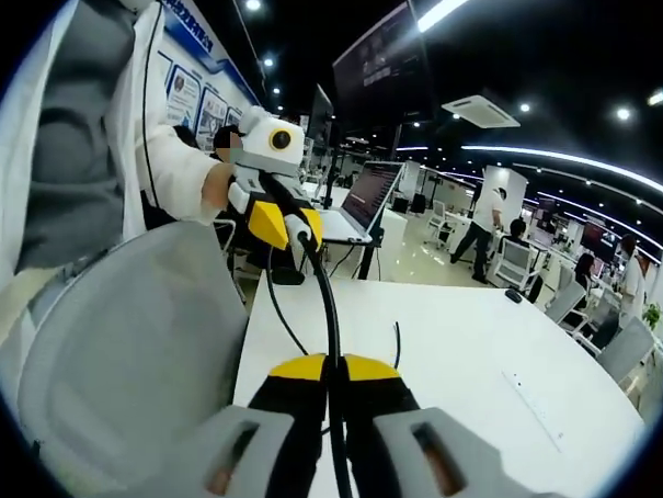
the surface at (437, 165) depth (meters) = 5.10
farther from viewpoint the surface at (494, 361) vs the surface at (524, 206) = surface at (524, 206)
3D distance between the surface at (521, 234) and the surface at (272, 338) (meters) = 2.83
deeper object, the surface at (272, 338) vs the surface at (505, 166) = surface at (505, 166)
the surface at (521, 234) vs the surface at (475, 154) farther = surface at (475, 154)
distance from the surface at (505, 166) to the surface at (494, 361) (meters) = 6.46
